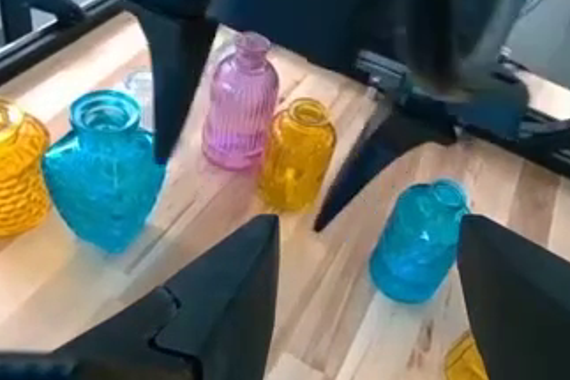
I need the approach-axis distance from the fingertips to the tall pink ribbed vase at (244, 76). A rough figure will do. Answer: About 39 centimetres.
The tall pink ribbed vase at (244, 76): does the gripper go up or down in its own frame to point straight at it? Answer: Down.
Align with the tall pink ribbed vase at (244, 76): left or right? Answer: left
